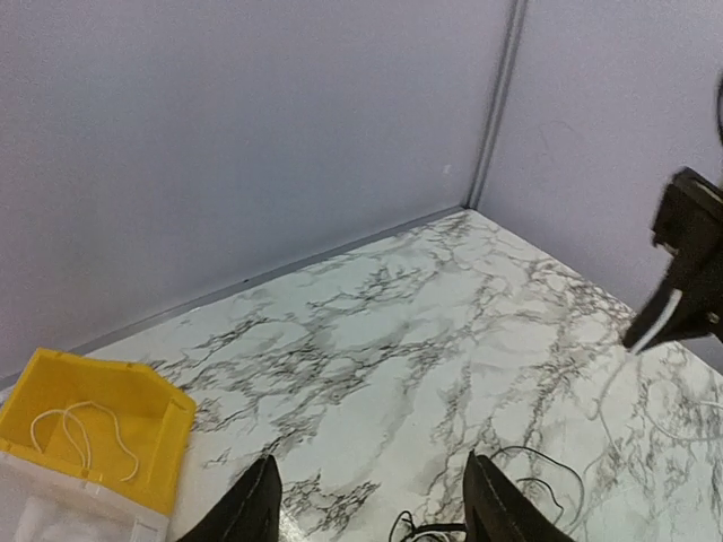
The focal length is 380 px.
Please tell me whether the spot at <607, 402> or the spot at <507, 199> is farther from the camera.
A) the spot at <507, 199>
B) the spot at <607, 402>
A)
distance from camera to the spot at <350, 452>?
A) 224 mm
B) 537 mm
C) 347 mm
D) 145 mm
C)
What's the range from the camera to the spot at <526, 262>?
A) 328 mm
B) 661 mm
B)
Is the spot at <419, 409> more than 800 mm from where the picture was taken?
A) No
B) Yes
A)
What's the camera depth reading for the spot at <206, 463>?
A) 313 mm
B) 474 mm
C) 719 mm
D) 206 mm
A)
distance from camera to the spot at <452, 213>?
A) 776 mm
B) 1530 mm
A)
Let me check the distance from the spot at <507, 199> to the spot at <607, 402>.
A) 1308 mm
B) 317 mm
C) 508 mm
D) 815 mm
C)
